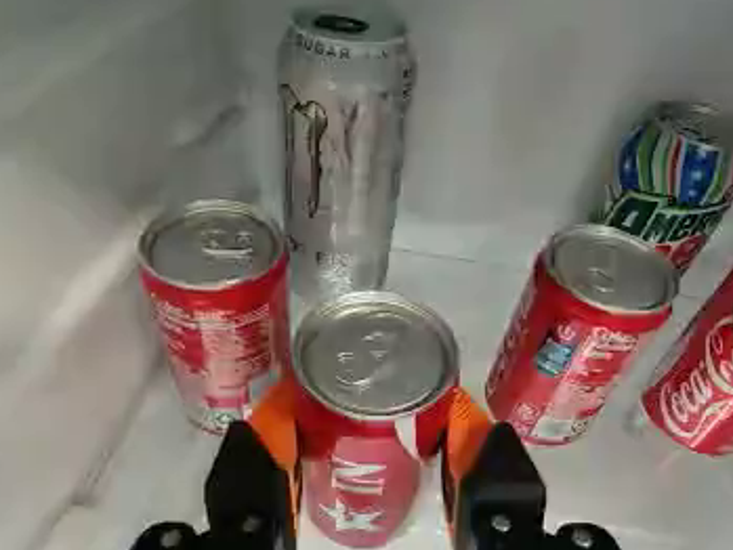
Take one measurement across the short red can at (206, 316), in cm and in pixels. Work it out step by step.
True size ≈ 5.3 cm
Edges: (158, 331), (287, 291)
Size in pixels = √((287 - 158)² + (331 - 291)²) = 135 px
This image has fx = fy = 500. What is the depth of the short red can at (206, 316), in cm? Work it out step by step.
Distance from the camera = focal length × true size / size in pixels = 500 × 5.3 / 135 = 19.6 cm
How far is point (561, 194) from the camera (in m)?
0.347
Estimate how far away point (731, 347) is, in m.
0.225
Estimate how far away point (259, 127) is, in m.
0.333
